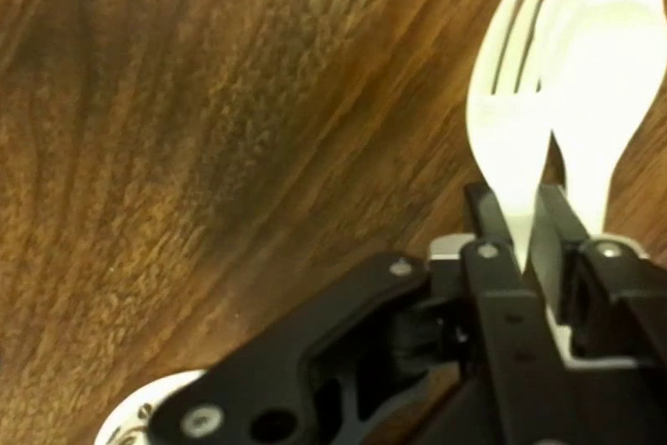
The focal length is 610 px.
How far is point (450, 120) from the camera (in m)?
0.20
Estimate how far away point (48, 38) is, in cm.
17.8
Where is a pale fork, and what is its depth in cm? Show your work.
Location: (507, 131)
Endpoints: (467, 128), (550, 124)
Size in pixels = √((550 - 467)² + (128 - 124)²) = 83 px
True size ≈ 2.5 cm
Depth = focal length · true size / size in pixels = 610 · 2.5 / 83 = 18.4 cm
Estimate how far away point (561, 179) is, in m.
0.19
